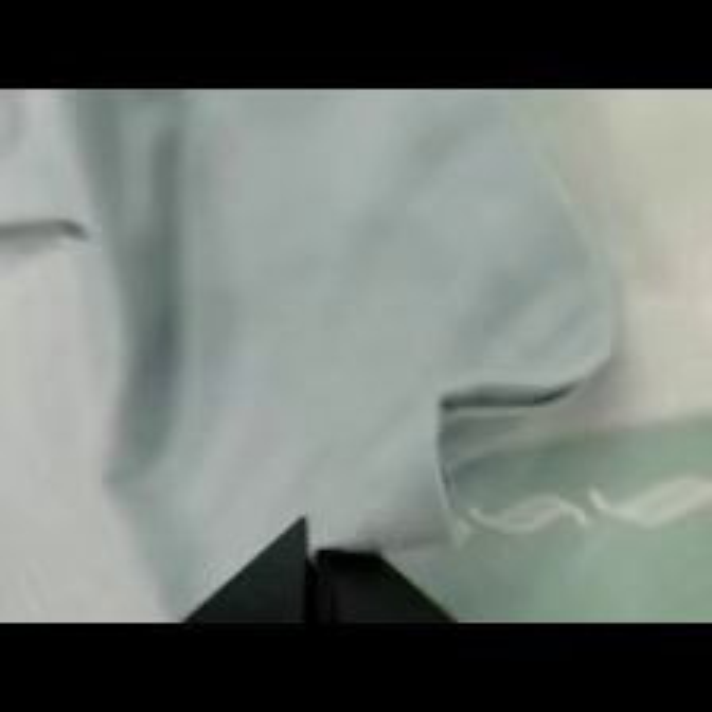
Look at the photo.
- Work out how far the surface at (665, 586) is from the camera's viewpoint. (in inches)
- 7.0 inches
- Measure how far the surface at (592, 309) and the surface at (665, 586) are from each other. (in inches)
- 2.8 inches
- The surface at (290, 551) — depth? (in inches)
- 6.6 inches
